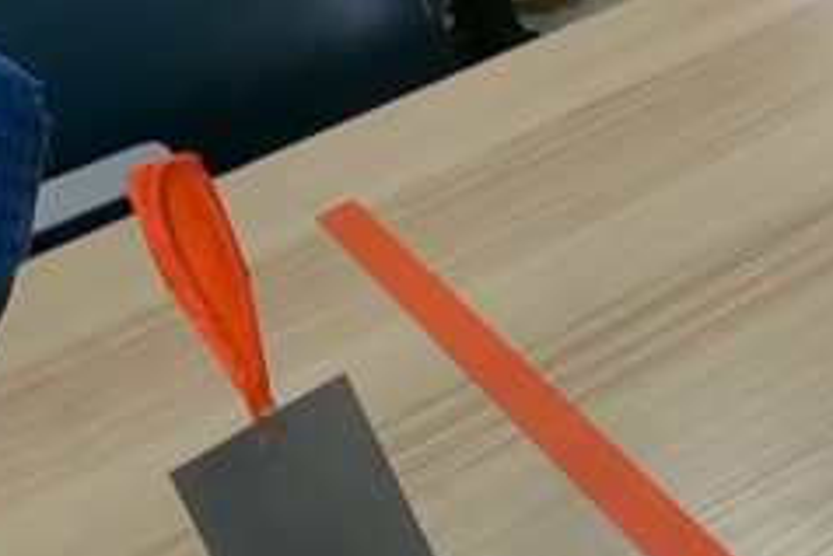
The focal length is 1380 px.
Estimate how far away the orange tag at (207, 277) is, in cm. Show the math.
Actual span ≈ 5.6 cm
Edge pixels: (159, 163), (266, 414)
Apparent span = √((266 − 159)² + (414 − 163)²) = 273 px
Depth = focal length × actual span ÷ apparent span = 1380 × 5.6 ÷ 273 = 28.3 cm
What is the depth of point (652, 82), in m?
0.64
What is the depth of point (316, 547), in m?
0.28
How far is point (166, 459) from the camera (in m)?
0.47
